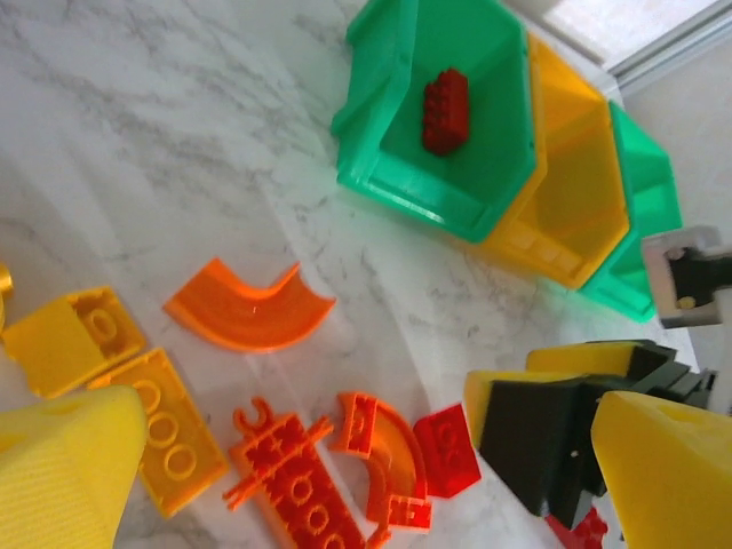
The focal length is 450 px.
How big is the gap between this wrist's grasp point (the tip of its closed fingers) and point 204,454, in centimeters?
13.4

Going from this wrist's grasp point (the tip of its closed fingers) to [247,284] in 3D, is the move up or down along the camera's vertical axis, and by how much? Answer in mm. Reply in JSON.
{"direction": "up", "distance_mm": 23}

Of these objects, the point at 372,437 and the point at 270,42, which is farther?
the point at 270,42

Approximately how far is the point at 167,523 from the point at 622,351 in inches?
9.59

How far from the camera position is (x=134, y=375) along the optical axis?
7.53 inches

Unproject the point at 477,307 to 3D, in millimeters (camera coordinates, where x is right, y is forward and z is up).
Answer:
(88, 348, -27)

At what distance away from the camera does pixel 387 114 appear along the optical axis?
0.25 meters

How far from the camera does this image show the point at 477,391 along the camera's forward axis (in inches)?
8.14

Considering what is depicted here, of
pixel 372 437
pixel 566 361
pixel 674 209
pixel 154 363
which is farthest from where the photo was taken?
pixel 674 209

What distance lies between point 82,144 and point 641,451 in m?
0.25

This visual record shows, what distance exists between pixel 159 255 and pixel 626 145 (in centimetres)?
45.0

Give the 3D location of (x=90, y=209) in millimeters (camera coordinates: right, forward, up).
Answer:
(-128, 208, 29)

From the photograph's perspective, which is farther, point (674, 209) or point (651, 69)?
point (651, 69)

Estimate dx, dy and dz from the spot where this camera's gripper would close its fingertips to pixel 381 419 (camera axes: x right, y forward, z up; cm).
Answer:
(0.9, 16.1, -5.4)

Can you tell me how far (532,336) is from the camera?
37.9 centimetres

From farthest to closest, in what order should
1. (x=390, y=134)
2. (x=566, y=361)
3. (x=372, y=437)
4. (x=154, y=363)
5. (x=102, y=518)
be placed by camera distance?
(x=390, y=134), (x=566, y=361), (x=372, y=437), (x=154, y=363), (x=102, y=518)

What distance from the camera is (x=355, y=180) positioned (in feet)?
0.88

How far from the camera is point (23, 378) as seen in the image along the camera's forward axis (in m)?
0.18

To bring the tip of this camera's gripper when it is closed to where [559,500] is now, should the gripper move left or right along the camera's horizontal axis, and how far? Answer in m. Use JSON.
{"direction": "right", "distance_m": 0.079}

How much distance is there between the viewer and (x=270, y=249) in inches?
10.14

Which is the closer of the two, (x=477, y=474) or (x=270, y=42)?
(x=477, y=474)

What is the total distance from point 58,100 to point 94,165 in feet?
0.12

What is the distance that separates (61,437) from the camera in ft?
0.23

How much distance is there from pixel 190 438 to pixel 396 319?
14.7 cm

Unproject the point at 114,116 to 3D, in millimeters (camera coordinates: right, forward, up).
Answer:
(-127, 226, 80)

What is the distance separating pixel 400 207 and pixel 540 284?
18.8cm

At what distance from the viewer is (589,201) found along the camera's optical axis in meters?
0.39
